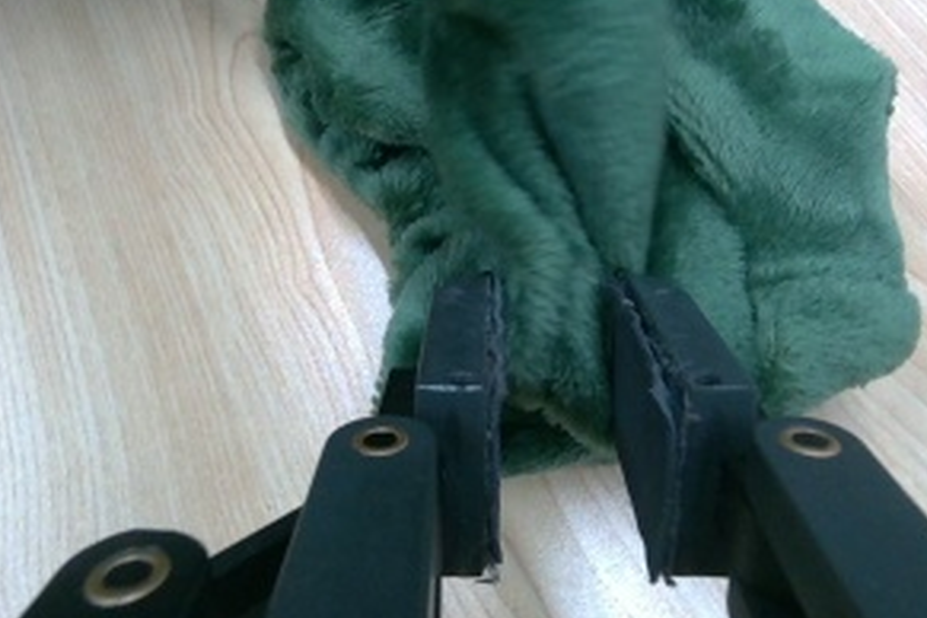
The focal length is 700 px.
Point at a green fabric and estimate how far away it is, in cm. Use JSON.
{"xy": [645, 154], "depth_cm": 9.9}
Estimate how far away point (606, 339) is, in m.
0.10
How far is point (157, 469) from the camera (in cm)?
14.6
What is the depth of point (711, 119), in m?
0.12
